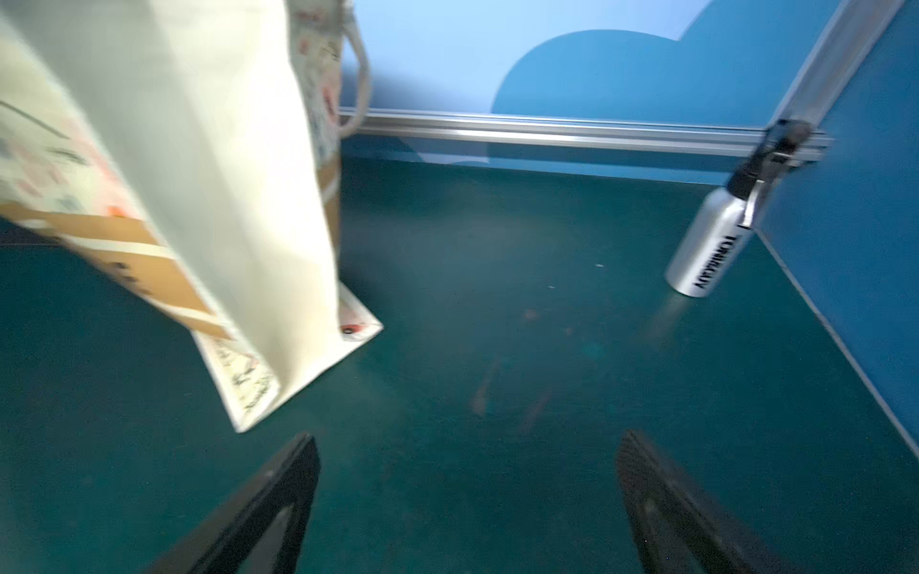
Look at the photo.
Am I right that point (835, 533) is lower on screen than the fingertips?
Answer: yes
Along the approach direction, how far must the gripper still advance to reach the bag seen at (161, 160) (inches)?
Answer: approx. 5.1 inches
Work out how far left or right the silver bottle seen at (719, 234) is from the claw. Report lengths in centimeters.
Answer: right: 25.6 centimeters
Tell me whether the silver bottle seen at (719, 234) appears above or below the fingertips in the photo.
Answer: above
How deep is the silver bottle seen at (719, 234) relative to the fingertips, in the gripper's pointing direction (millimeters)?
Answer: approx. 241 millimeters
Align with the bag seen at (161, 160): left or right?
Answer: left
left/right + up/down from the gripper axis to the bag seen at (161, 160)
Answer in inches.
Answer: left: 6.8 inches, up: 2.4 inches
